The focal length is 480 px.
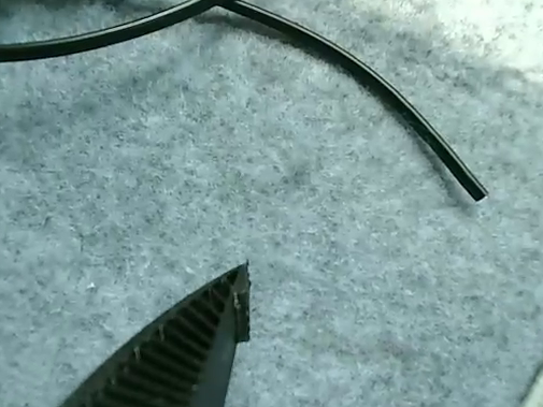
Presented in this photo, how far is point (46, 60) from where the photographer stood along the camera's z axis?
0.495ft

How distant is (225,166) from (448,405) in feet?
0.330

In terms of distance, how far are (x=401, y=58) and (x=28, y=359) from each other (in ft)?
0.483

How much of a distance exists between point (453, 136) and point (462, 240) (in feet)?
0.104

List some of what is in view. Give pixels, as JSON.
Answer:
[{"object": "loose black cable", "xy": [365, 73]}]

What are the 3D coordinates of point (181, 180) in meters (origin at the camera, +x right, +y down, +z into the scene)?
(-0.028, -0.007, 0.150)

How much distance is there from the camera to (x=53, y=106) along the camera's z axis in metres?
0.151

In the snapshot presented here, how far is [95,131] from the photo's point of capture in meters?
0.150

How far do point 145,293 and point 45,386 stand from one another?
4.2 centimetres

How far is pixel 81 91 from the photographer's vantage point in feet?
0.494

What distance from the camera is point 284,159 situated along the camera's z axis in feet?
0.487

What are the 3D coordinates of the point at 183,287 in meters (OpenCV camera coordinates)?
(-0.027, 0.026, 0.149)

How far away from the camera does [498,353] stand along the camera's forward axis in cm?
14.8

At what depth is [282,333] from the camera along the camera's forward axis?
0.148 metres

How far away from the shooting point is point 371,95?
0.488ft
